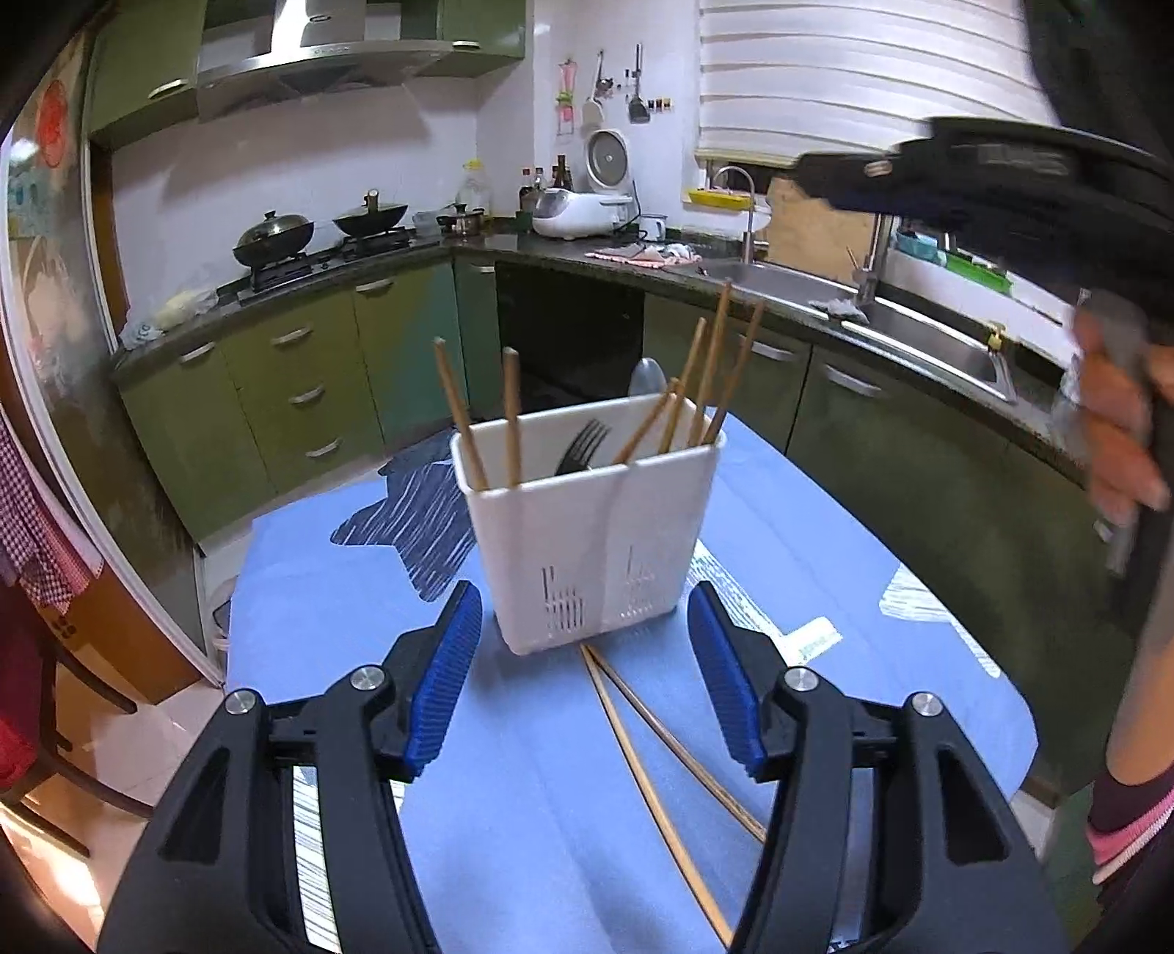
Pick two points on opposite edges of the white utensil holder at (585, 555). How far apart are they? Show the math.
Physical size: about 13.4 cm
Edges: (478, 546), (712, 482)
Size in pixels = sqrt((712 - 478)^2 + (546 - 482)^2) = 243 px
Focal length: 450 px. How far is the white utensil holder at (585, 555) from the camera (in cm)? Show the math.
Distance from the camera = focal length * physical size / size in pixels = 450 * 13.4 / 243 = 24.8 cm
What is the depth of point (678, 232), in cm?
133.9
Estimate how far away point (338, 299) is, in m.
1.244
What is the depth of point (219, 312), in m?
1.027
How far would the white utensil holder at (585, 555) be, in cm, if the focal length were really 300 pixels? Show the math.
Distance from the camera = focal length * physical size / size in pixels = 300 * 13.4 / 243 = 16.5 cm
